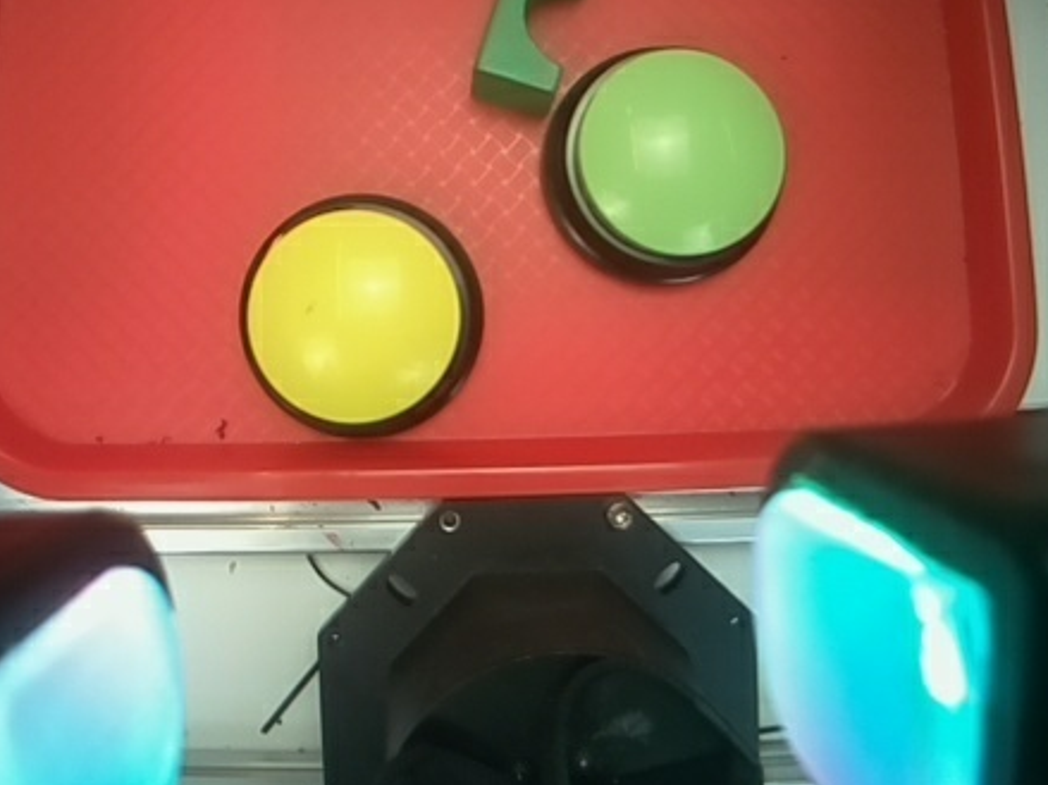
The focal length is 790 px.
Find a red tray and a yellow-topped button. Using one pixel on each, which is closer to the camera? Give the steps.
Red tray: at (180, 5), depth ≈ 30.3 cm
Yellow-topped button: at (361, 313), depth ≈ 25.7 cm
Depths: 25.7 < 30.3
Closer: yellow-topped button
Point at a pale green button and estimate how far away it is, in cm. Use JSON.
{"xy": [672, 161], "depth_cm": 26.7}
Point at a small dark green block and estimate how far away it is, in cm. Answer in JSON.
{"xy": [509, 10], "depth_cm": 27.2}
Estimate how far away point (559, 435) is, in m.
0.29
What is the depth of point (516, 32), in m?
0.27
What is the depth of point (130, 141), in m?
0.30
